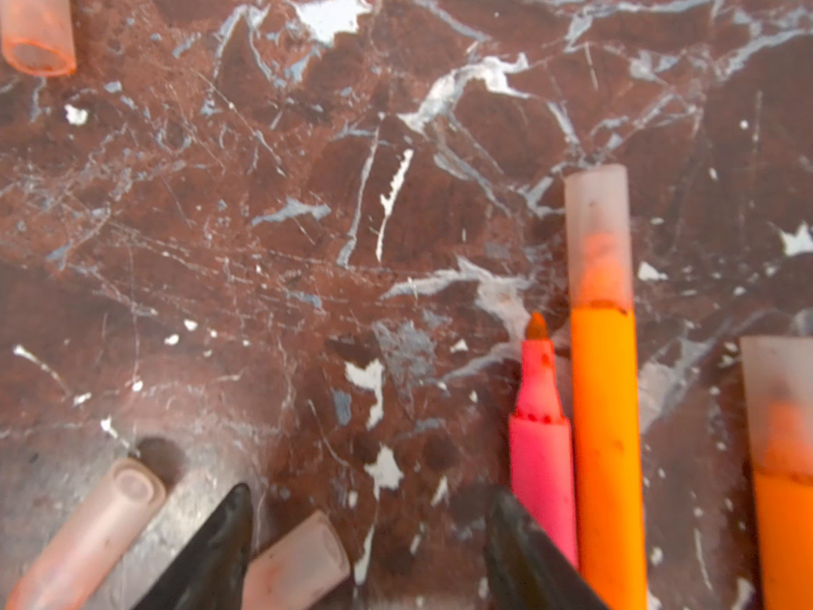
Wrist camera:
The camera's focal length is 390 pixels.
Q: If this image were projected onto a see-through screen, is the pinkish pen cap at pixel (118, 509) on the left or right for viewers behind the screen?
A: Right.
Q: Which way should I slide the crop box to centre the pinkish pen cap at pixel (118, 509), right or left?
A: Left.
